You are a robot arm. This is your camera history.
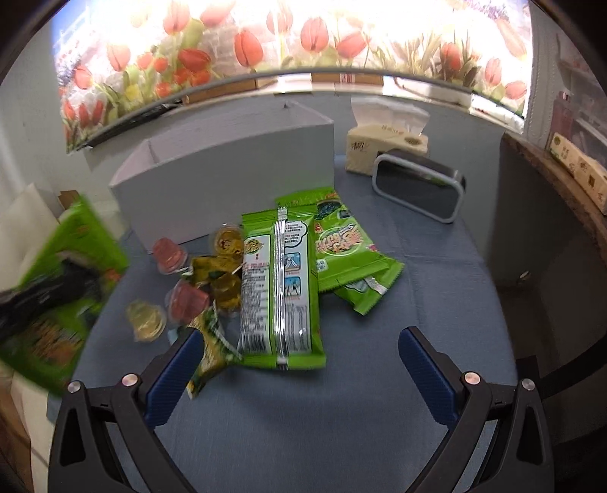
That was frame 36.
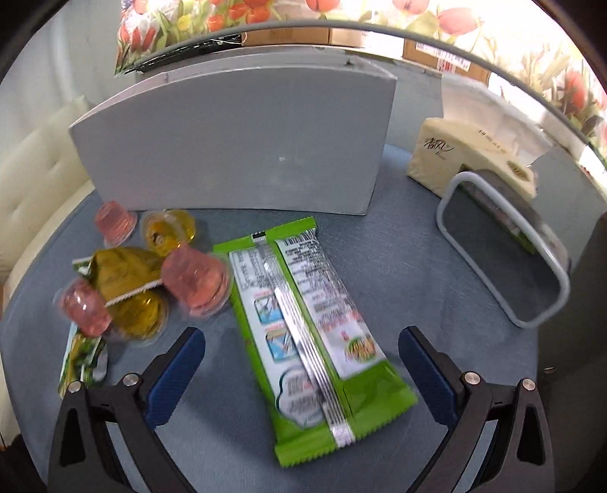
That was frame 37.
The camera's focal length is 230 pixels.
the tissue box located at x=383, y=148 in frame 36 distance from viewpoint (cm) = 32.6
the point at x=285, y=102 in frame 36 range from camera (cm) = 37.2
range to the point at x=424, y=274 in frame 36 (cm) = 24.1
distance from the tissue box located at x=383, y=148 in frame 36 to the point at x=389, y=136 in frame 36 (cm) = 2.4
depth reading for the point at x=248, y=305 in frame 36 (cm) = 20.2
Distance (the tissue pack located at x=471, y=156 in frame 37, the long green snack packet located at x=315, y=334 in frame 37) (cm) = 20.8
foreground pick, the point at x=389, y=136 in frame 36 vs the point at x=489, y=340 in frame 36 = point at x=489, y=340 in frame 36
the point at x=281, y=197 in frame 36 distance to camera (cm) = 30.3
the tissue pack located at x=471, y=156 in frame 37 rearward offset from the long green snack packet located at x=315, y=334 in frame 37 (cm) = 5.1
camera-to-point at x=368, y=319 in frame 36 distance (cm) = 21.3
